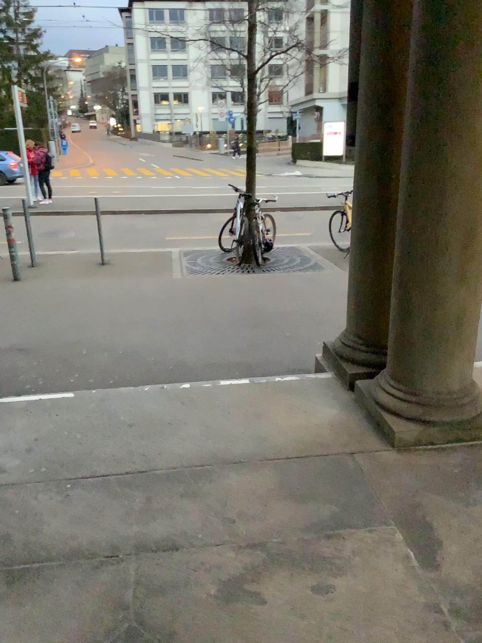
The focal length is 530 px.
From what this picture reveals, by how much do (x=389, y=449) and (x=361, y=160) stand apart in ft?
5.18

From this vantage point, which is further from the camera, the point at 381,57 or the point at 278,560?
the point at 381,57

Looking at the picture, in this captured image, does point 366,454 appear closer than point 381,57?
Yes

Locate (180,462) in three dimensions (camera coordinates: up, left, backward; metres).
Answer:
(-0.69, 0.28, -2.50)

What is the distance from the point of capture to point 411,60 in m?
2.29

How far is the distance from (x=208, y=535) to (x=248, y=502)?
25 centimetres

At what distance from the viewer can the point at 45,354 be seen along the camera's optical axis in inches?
169

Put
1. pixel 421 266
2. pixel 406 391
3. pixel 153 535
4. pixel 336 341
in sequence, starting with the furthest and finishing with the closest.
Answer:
pixel 336 341 > pixel 406 391 > pixel 421 266 > pixel 153 535

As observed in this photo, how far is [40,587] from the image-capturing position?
5.90 feet

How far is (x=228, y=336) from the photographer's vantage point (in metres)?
4.65

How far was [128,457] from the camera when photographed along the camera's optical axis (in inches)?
100

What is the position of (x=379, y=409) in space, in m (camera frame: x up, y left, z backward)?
(-0.48, -0.70, -2.70)

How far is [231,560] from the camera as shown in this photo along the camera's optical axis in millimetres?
1900

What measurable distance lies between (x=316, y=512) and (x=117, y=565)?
79 centimetres

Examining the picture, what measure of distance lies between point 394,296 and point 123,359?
2.37m

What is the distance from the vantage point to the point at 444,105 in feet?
7.37

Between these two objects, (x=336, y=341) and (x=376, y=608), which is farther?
(x=336, y=341)

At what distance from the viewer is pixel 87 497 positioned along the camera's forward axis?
225cm

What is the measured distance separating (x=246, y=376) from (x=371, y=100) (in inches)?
81.2

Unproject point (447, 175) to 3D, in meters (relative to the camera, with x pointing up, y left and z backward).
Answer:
(0.60, -0.89, -2.30)

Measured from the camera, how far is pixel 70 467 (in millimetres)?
2469

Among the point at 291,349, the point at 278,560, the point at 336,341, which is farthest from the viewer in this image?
the point at 291,349

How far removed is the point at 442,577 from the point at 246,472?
36.0 inches
